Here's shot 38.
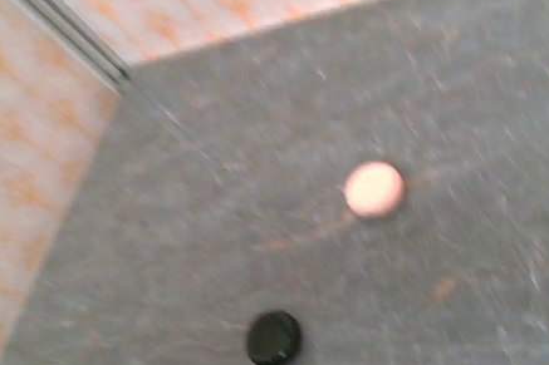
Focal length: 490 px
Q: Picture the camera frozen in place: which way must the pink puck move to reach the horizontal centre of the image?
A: left
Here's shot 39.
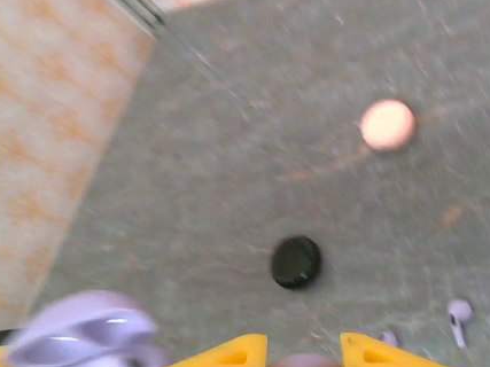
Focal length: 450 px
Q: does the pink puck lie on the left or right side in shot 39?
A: right
